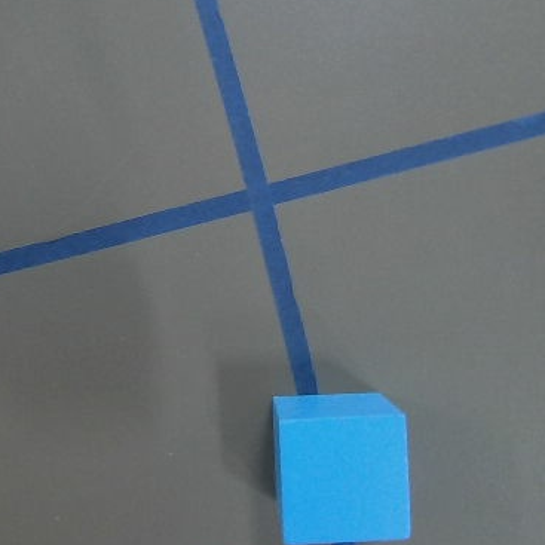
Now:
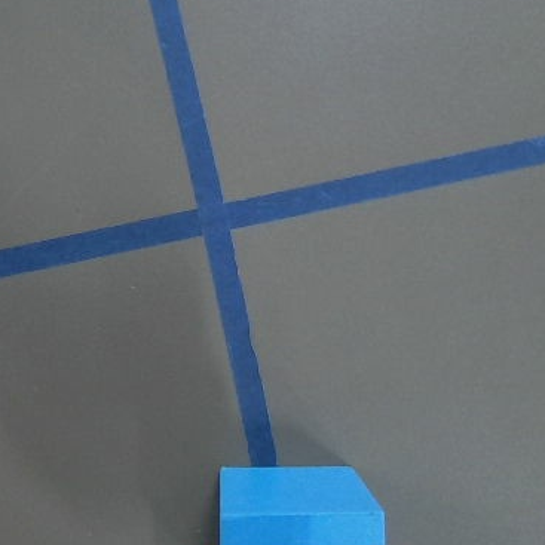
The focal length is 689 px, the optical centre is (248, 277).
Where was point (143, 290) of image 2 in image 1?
[205, 256]
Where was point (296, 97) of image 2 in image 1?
[322, 95]
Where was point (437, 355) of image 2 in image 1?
[445, 299]
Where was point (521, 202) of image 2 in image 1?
[510, 172]
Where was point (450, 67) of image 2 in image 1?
[447, 64]
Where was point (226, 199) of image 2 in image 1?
[269, 180]
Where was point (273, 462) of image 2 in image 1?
[315, 390]
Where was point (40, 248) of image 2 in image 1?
[122, 227]
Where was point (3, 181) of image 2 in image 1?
[90, 174]
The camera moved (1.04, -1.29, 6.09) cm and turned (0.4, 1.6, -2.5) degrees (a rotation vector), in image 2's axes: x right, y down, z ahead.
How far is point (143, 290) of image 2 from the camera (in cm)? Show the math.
Same point in image 1: (205, 256)
Lens distortion: small
With the camera's turn undone = (205, 256) rotated by (-0.4, -1.6, 2.5) degrees = (187, 258)
Disparity in x = 187 - 143 = 44 px
Pixels from centre = 187 - 248 = -61 px
Depth = (focal length · move right - pixels from centre · move ahead) / disparity = (689 · 1.04 - (-61) · 6.09) / 44 = (716.56 - (-371.49)) / 44 = 1088.05 / 44 = 24.7 cm
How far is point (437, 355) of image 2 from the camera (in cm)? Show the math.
Same point in image 1: (445, 299)
Lens distortion: small
With the camera's turn undone = (445, 299) rotated by (-0.4, -1.6, 2.5) degrees = (423, 312)
Disparity in y = 312 - 355 = -43 px
Pixels from centre = 312 - 277 = 35 px
Depth = (focal length · move down - pixels from centre · move ahead) / disparity = (689 · (-1.29) - 35 · 6.09) / (-43) = (-888.81 - 213.15) / (-43) = -1101.96 / (-43) = 25.6 cm
